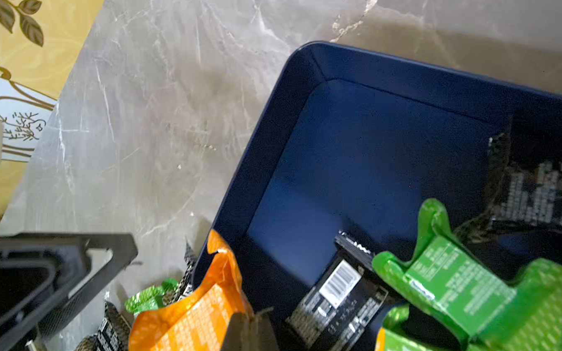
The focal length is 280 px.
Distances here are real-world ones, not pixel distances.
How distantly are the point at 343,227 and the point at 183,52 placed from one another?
24.5 centimetres

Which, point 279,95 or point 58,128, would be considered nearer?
point 279,95

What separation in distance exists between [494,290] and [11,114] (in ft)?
2.003

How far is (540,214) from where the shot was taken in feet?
0.526

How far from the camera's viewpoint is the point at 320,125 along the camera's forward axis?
23.4 centimetres

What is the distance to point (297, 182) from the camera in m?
0.234

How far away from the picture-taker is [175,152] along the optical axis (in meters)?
0.288

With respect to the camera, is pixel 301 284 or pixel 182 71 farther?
pixel 182 71

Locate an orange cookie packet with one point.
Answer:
(181, 349)

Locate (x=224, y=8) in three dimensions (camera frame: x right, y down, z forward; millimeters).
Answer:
(-62, -168, 293)

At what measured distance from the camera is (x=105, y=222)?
0.314 m

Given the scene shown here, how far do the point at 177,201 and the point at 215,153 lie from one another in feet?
0.204

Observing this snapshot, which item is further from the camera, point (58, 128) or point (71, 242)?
point (58, 128)

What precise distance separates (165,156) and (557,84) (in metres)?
0.308

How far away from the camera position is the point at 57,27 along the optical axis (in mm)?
404

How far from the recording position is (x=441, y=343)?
185 millimetres

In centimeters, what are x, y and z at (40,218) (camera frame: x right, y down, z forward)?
(-35.4, 6.0, 36.9)

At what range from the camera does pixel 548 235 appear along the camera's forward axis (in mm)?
178
